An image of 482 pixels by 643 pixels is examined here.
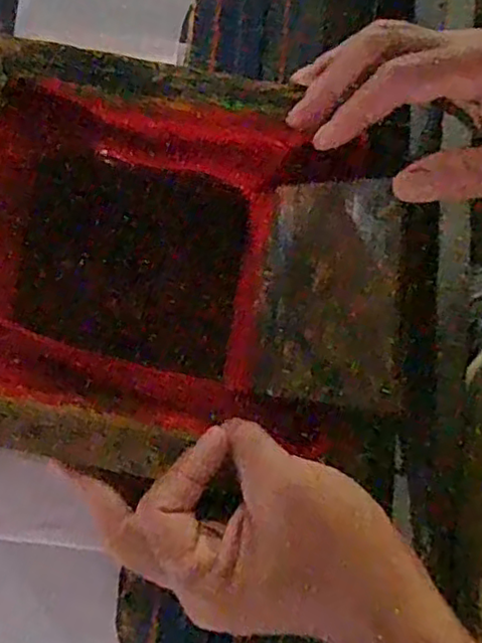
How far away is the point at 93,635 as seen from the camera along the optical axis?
383mm

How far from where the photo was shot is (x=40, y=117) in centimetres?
36.2

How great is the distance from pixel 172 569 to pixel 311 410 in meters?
0.126

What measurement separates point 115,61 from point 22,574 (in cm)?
30.1

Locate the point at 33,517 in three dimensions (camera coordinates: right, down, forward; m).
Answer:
(-0.121, 0.111, 0.377)

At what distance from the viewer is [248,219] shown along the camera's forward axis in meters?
0.397

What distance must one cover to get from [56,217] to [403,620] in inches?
10.63

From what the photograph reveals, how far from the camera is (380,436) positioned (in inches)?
15.32

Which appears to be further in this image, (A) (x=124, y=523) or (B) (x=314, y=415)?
(B) (x=314, y=415)

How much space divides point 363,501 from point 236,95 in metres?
0.225

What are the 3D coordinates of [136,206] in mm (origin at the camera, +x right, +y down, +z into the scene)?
(-66, -73, 389)

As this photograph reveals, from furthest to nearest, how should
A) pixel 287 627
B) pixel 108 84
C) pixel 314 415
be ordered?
pixel 314 415 → pixel 108 84 → pixel 287 627

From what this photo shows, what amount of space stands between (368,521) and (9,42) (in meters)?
0.317

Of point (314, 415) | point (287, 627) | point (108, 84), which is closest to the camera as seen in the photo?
point (287, 627)

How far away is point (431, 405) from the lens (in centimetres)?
39.0

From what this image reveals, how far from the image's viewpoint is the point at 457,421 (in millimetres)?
386

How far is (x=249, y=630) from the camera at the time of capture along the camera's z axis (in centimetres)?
31.0

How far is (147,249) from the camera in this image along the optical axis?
39.0 centimetres

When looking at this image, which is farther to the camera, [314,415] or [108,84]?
[314,415]

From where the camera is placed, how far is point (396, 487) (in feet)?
1.257

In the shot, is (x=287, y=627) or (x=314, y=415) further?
(x=314, y=415)

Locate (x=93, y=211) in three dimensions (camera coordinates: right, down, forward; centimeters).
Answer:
(-9.2, -6.9, 38.2)

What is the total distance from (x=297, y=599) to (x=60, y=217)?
23.6cm
